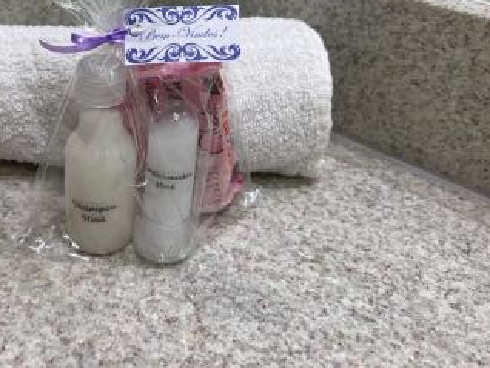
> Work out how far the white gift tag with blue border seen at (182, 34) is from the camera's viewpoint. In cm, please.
44.6 cm
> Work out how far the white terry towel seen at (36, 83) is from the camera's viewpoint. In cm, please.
51.2 cm
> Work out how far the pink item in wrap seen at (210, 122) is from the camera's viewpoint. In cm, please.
47.1 cm
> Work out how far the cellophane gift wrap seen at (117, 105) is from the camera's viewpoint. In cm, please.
45.5 cm
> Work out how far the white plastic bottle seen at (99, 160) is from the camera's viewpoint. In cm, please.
45.4 cm
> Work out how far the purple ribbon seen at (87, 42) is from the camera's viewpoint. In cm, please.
46.2 cm
